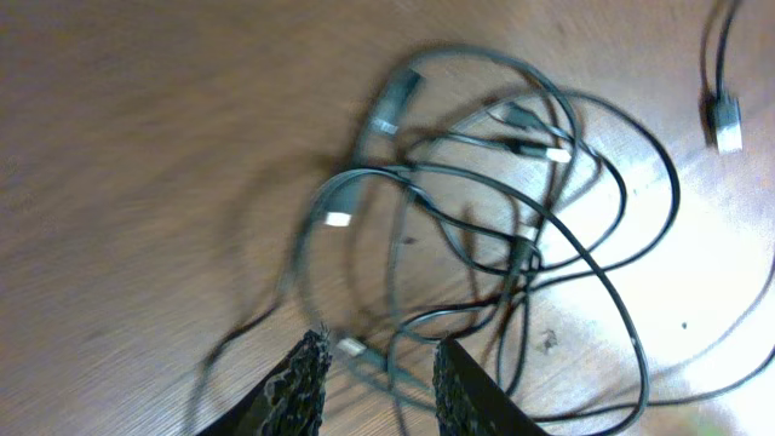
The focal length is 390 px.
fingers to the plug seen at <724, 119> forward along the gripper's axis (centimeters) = 17.2
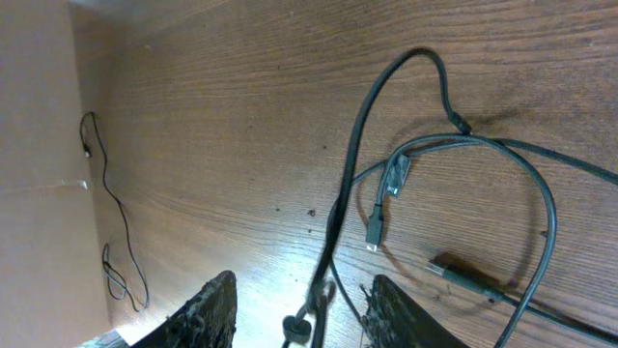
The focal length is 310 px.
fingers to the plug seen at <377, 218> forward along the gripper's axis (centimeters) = 14.6
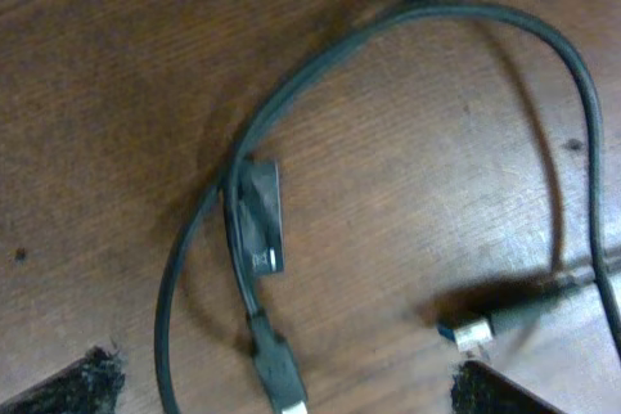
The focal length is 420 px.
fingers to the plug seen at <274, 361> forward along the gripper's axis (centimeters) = 3.0
